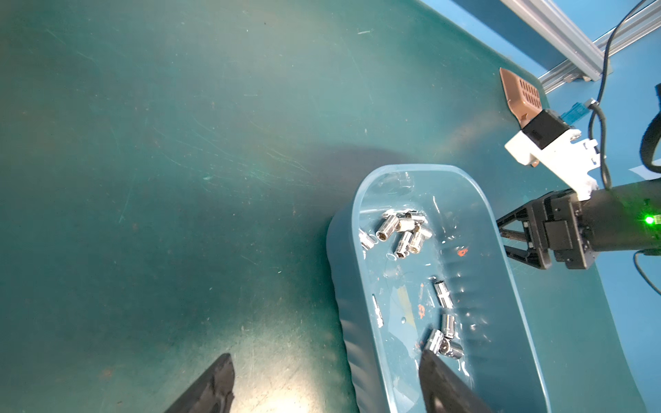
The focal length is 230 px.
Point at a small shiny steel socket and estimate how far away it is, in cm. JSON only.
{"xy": [389, 227], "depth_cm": 21.9}
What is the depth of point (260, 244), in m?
0.172
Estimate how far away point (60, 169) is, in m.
0.131
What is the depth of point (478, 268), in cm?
22.3
